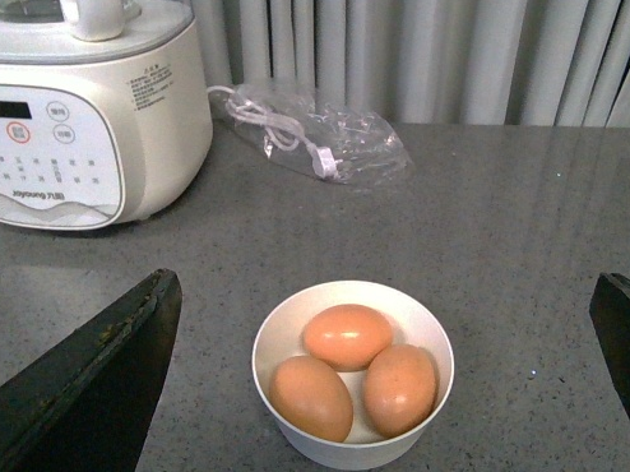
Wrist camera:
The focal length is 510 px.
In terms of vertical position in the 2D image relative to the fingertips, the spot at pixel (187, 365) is further down.
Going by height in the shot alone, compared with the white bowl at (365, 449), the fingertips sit higher.
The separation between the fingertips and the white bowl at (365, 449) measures 195 mm.
